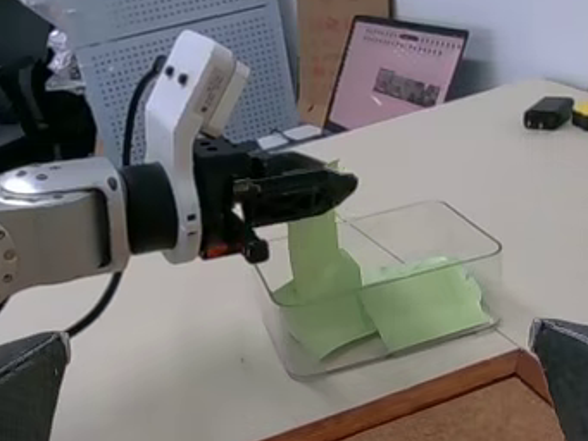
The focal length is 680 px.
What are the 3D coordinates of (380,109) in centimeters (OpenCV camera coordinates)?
(14.0, -18.2, 115.5)

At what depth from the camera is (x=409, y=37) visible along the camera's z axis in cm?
110.5

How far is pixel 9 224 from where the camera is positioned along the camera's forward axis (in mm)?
295

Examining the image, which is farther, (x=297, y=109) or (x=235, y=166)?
(x=297, y=109)

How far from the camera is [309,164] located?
390mm

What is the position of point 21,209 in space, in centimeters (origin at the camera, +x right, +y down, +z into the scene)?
(-12.3, -0.5, 29.7)

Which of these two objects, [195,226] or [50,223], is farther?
[195,226]

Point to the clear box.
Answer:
(461, 221)

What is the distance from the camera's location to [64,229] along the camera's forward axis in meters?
0.316

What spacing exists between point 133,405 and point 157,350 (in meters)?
0.060

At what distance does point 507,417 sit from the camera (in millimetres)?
344

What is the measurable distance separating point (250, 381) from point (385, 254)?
131 millimetres

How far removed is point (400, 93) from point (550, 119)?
38.9 cm

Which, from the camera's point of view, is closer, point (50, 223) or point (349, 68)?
point (50, 223)

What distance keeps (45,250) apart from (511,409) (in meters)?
0.247

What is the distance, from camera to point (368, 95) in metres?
1.186

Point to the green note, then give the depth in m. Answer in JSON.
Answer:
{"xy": [312, 269], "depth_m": 0.426}

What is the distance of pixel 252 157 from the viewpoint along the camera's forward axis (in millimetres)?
373

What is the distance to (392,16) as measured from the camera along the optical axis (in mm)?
1208
